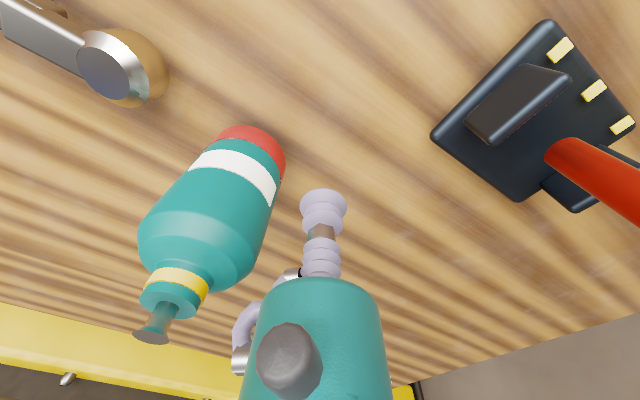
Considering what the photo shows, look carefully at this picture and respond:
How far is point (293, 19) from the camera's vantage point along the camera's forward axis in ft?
0.537

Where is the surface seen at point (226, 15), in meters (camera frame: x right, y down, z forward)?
(-0.064, -0.127, 0.164)

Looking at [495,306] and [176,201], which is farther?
[495,306]

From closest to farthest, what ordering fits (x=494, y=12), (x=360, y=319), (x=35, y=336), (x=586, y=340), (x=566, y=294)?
(x=360, y=319), (x=494, y=12), (x=566, y=294), (x=35, y=336), (x=586, y=340)

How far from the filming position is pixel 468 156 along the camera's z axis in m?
0.207

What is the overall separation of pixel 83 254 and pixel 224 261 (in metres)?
0.363

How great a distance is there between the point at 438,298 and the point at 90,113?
1.584 feet

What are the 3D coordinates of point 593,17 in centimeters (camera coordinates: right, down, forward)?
(18.1, -12.1, 15.7)

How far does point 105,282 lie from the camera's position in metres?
0.384

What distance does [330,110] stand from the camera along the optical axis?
0.659ft

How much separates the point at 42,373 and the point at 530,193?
112.5 cm

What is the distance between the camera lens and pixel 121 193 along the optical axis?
0.266 meters

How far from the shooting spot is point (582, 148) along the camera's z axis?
15.0 cm

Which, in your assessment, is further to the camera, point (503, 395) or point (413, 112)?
point (503, 395)

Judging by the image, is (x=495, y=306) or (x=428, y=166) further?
(x=495, y=306)

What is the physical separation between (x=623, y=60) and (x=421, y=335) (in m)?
0.462

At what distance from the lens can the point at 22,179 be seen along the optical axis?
260 mm

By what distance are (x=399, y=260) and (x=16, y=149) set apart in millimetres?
438

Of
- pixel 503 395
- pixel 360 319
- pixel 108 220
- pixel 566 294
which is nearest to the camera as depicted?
pixel 360 319

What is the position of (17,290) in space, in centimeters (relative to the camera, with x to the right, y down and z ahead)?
(-52.4, 15.7, 41.1)

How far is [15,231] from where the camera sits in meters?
0.314

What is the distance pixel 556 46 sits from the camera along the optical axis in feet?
0.501

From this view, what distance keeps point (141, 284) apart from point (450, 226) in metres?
0.465
